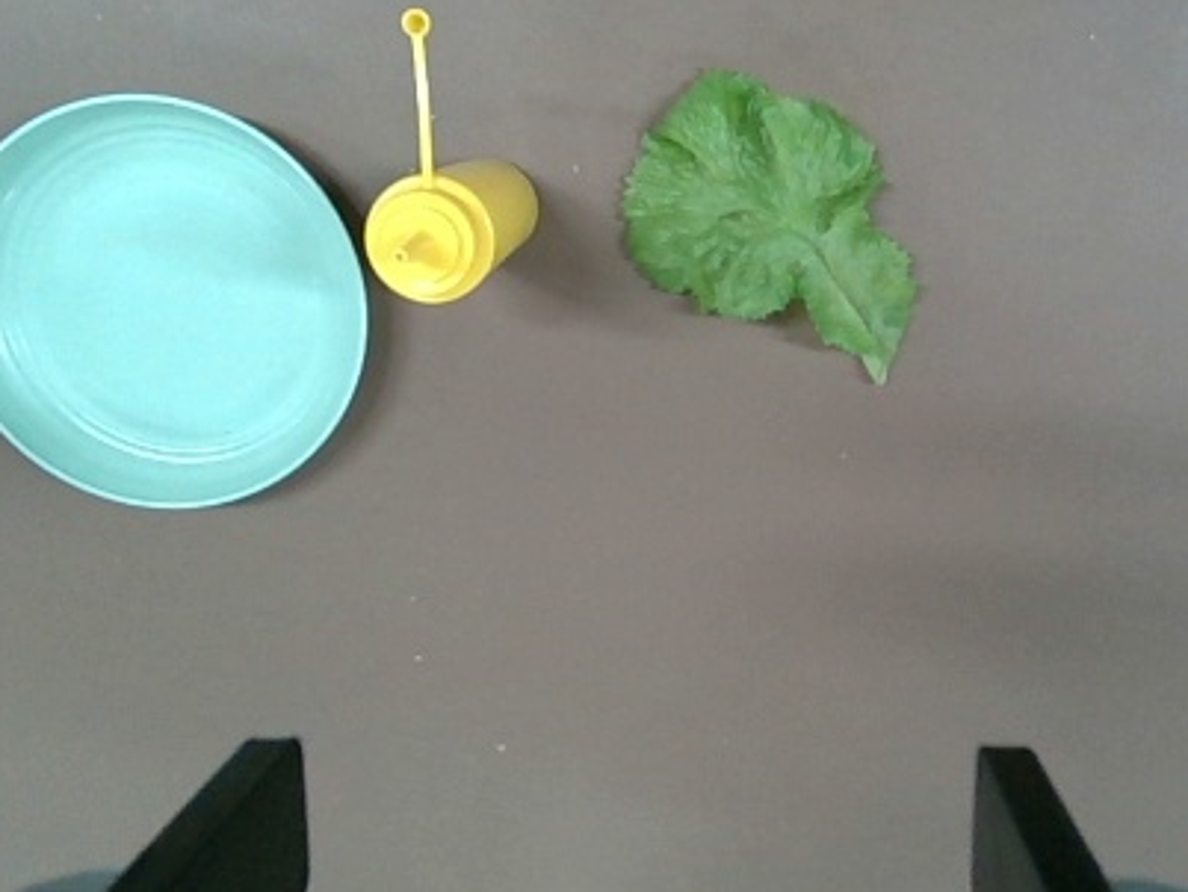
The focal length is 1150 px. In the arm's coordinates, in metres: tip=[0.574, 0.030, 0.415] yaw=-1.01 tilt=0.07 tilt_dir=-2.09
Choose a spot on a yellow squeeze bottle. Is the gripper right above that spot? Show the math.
Yellow squeeze bottle: at (444, 225)
Spot straight below the gripper: (668, 332)
Error right in the image ≈ -0.076 m
Error up in the image ≈ 0.064 m
Image right, in the arm's axes = (cos(yaw), sin(yaw)) = (cos(-1.01), sin(-1.01)) = (0.532, -0.847)
Image up, in the arm's axes = (-sin(yaw), cos(yaw)) = (0.847, 0.532)
Move = error right * image right + error up * image up = -0.076 * (0.532, -0.847) + 0.064 * (0.847, 0.532) = (0.014, 0.098) m
New position = tip + move = (0.574, 0.030) + (0.014, 0.098) = (0.588, 0.128) m
Length of the move = sqrt(0.014^2 + 0.098^2) = 0.099 m
Lined up (within 0.02 m)? 0.099 >= 0.02, so no
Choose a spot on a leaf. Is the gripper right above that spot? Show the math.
Leaf: at (755, 181)
Spot straight below the gripper: (668, 332)
Error right in the image ≈ 0.041 m
Error up in the image ≈ 0.075 m
Image right, in the arm's axes = (cos(yaw), sin(yaw)) = (cos(-1.01), sin(-1.01)) = (0.532, -0.847)
Image up, in the arm's axes = (-sin(yaw), cos(yaw)) = (0.847, 0.532)
Move = error right * image right + error up * image up = 0.041 * (0.532, -0.847) + 0.075 * (0.847, 0.532) = (0.085, 0.005) m
New position = tip + move = (0.574, 0.030) + (0.085, 0.005) = (0.659, 0.035) m
Length of the move = sqrt(0.085^2 + 0.005^2) = 0.085 m
Lined up (within 0.02 m)? 0.085 >= 0.02, so no
